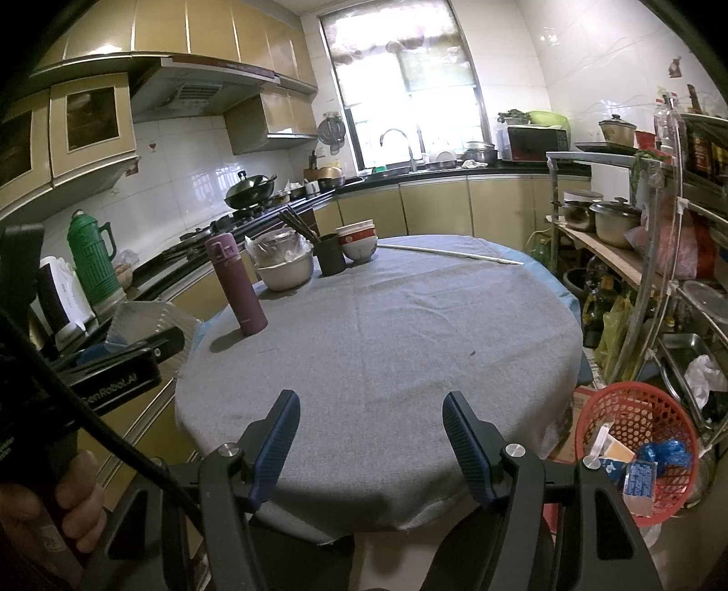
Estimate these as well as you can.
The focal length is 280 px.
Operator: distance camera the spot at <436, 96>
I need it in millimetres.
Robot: I'd estimate 1665 mm.
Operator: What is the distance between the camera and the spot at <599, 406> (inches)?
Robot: Estimated at 11.9 in.
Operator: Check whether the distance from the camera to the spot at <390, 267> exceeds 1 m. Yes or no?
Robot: No.
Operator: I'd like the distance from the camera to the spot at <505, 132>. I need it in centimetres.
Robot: Its depth is about 137.2 cm.
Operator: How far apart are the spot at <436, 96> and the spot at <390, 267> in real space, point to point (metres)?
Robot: About 1.973 m, straight-line.
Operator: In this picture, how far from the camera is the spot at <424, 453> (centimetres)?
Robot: The depth is 27.1 cm.
